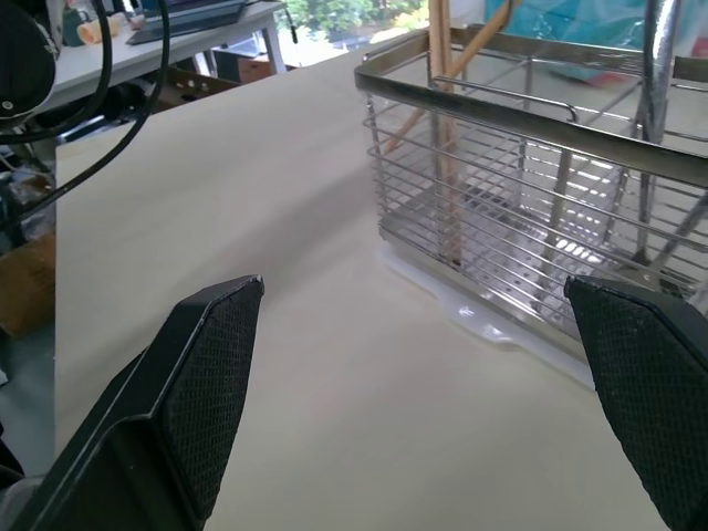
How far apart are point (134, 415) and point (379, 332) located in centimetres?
23.8

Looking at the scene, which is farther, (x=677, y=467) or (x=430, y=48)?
(x=430, y=48)

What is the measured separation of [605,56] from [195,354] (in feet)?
0.777

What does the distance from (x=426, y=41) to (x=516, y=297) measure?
16.9 centimetres

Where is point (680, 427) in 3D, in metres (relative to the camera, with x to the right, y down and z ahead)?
(0.050, 0.024, 0.065)

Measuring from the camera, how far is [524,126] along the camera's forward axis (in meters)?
0.183

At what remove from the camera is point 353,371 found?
0.266m

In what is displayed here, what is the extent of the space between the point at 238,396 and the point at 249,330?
0.015m

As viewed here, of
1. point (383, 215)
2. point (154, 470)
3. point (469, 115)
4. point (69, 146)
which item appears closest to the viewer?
point (154, 470)

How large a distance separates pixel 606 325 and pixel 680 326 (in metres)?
0.017

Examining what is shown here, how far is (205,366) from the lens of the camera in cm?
6.9

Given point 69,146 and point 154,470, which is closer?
point 154,470

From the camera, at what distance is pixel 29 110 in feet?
0.771

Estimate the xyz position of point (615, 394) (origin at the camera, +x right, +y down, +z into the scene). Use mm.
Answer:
(51, 24, 82)

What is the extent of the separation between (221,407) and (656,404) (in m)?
0.072

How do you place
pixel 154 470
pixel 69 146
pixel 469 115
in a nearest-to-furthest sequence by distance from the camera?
pixel 154 470 → pixel 469 115 → pixel 69 146

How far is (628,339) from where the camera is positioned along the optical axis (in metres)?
0.078

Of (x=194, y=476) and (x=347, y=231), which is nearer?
(x=194, y=476)

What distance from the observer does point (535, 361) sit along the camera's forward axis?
9.94 inches

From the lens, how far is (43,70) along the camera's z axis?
9.12 inches

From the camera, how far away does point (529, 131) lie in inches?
7.18

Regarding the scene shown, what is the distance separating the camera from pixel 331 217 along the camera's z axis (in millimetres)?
395

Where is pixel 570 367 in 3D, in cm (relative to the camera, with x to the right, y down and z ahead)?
(12.4, 5.6, 24.1)
